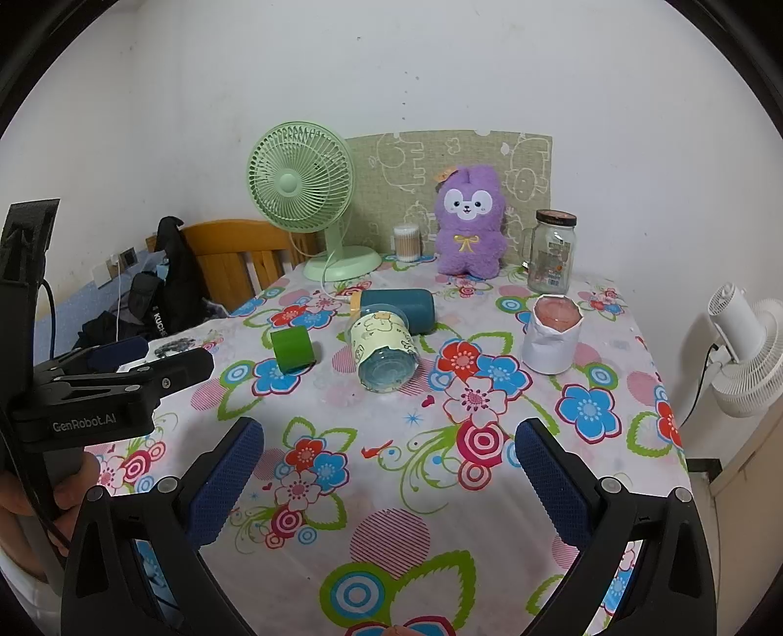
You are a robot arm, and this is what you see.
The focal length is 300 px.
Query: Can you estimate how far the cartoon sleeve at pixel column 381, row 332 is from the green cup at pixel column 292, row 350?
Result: That's roughly 11.5 centimetres.
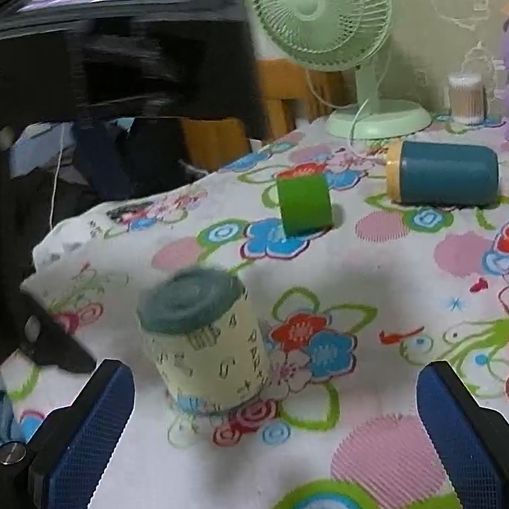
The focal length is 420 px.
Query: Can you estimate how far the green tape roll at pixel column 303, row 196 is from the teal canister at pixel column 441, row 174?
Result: That's roughly 12.9 centimetres.
